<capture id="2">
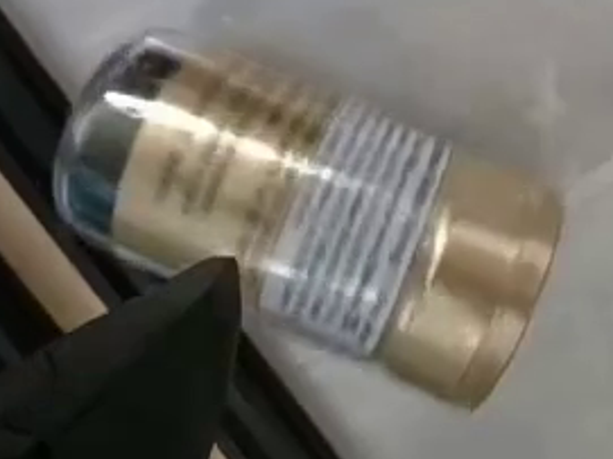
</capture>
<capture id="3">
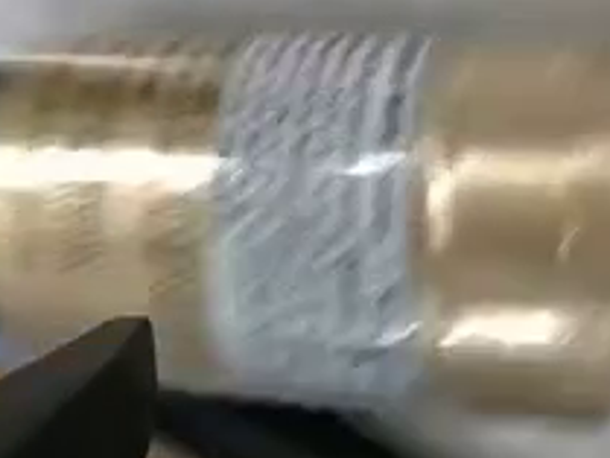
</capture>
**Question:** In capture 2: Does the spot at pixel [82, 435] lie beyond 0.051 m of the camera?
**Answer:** Yep

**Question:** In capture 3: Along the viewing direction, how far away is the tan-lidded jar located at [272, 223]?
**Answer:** 0.128 m

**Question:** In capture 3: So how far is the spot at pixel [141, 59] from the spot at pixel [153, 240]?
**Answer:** 0.029 m

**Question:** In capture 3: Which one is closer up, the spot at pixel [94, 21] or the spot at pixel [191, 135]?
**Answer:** The spot at pixel [191, 135]

